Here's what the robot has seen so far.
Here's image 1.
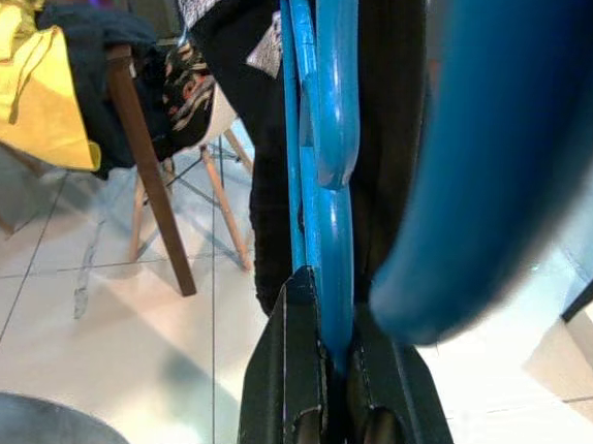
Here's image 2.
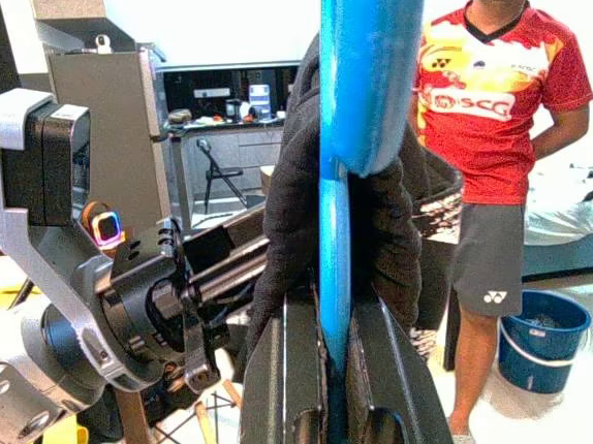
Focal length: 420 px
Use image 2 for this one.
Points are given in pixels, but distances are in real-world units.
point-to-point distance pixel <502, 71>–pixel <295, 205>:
41 inches
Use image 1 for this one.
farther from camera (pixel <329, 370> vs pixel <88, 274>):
Pixel <88, 274>
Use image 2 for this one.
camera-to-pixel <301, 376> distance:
3 inches
